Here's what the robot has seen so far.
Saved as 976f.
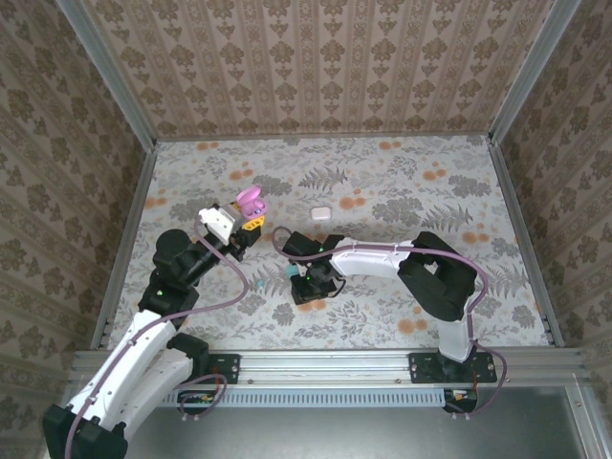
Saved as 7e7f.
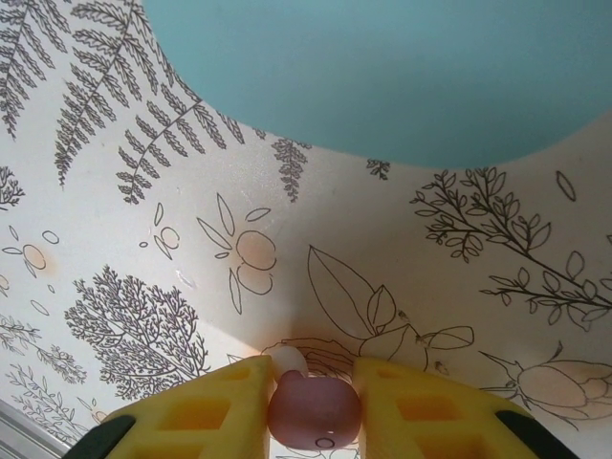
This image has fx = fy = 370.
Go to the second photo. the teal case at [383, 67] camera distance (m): 0.053
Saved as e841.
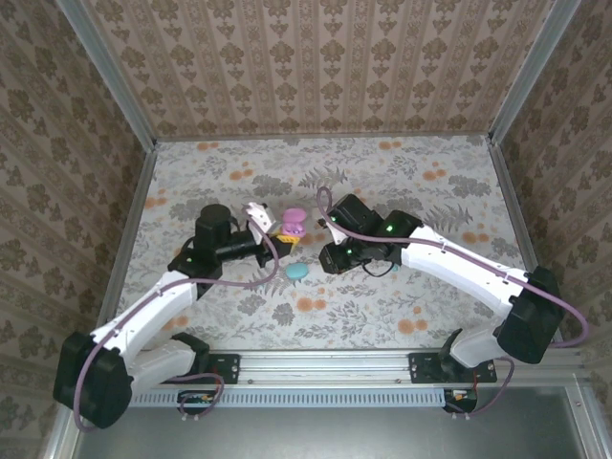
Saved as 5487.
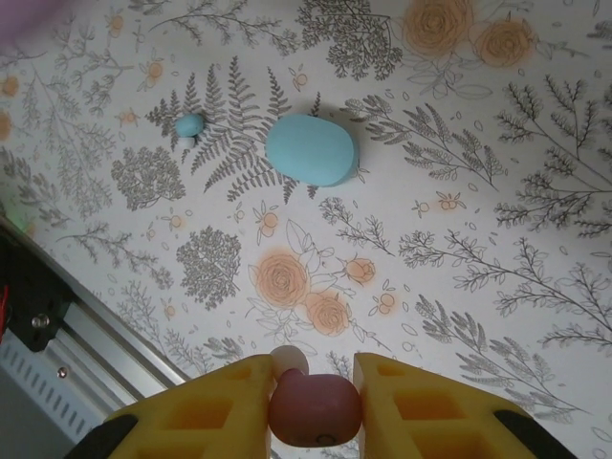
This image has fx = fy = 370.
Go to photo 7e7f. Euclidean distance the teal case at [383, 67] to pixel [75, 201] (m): 0.090
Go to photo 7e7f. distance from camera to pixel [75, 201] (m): 0.102
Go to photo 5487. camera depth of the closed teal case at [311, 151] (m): 0.231
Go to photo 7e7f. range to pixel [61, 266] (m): 0.116
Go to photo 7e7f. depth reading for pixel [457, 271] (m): 0.074
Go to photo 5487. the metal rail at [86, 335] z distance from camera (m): 0.331
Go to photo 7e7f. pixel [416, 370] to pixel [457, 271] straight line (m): 0.024
